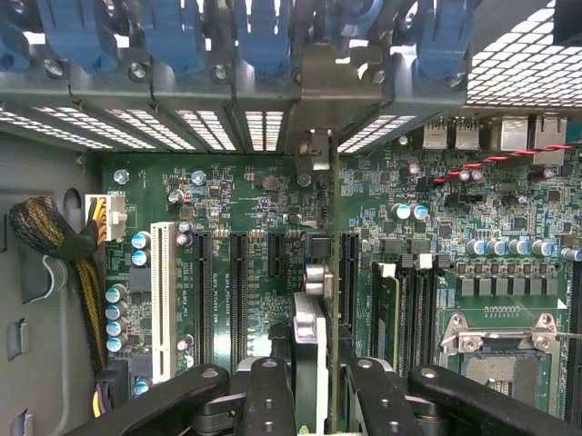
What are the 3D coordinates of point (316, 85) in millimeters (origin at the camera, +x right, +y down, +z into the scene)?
(7, -35, 92)

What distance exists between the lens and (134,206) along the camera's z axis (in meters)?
0.20

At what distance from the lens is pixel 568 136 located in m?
0.20

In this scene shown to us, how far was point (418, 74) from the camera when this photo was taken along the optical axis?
0.296 feet

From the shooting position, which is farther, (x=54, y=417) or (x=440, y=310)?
(x=440, y=310)

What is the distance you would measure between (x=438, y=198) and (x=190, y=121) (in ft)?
0.49

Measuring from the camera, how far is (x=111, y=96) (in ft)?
0.30

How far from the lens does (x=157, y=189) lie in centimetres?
19.7

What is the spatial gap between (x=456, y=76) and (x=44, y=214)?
14.3 centimetres

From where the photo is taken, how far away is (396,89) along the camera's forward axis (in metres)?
0.09

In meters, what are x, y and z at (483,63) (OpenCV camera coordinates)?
(0.065, -0.054, 0.120)

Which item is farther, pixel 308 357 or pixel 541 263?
pixel 541 263

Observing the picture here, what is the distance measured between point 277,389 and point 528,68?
13.4 cm

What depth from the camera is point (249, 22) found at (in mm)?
77

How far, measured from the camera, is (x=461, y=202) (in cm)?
19.9

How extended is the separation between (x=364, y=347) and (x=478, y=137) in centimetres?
13.3

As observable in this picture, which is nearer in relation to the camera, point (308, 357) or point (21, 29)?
point (21, 29)

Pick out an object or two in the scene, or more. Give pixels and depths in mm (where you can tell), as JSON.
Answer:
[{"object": "braided yellow-black cable", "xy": [55, 237]}, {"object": "gpu", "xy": [311, 350], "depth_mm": 124}, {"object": "open CPU socket", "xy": [496, 350], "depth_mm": 212}]
